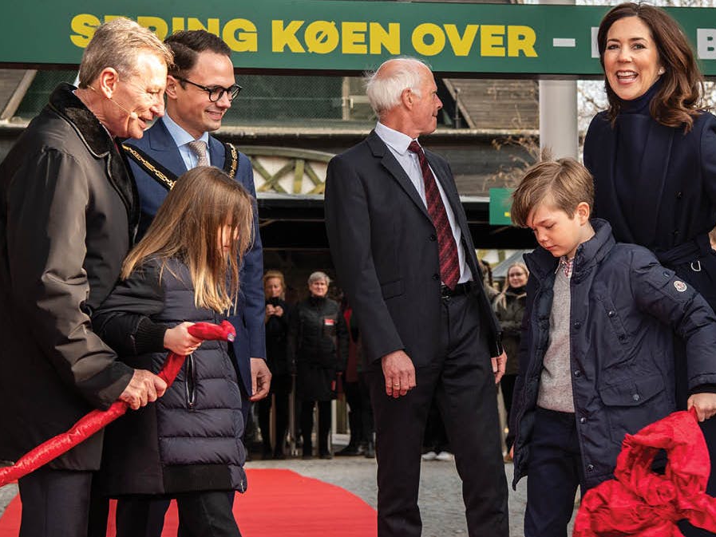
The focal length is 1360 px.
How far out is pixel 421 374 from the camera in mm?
5253

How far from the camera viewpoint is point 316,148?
2954 cm

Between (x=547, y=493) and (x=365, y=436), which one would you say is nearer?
(x=547, y=493)

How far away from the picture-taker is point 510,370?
13841 mm

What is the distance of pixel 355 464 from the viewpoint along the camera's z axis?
43.3 ft

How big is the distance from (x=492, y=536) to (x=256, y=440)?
11.0 metres

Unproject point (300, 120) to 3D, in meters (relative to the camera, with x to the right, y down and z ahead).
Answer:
(-1.25, -3.20, 29.57)

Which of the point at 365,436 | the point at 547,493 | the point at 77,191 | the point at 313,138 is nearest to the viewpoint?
the point at 77,191

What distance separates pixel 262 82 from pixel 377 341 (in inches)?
980

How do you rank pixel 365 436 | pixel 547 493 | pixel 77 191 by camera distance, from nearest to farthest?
pixel 77 191
pixel 547 493
pixel 365 436

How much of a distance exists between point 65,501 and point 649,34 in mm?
2452

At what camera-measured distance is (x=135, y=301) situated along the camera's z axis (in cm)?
402

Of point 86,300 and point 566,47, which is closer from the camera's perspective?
point 86,300

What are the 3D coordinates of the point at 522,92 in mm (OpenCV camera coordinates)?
(3638, -3904, 30012)

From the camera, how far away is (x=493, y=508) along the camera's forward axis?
17.1 feet

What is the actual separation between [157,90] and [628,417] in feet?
5.98

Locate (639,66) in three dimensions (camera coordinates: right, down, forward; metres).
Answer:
(0.96, -0.69, 4.61)

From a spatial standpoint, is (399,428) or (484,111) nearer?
(399,428)

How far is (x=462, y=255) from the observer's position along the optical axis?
5.44 m

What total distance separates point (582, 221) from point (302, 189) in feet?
79.0

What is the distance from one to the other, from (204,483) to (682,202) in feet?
6.07

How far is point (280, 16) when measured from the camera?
647 cm

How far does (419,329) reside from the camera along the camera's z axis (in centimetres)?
525
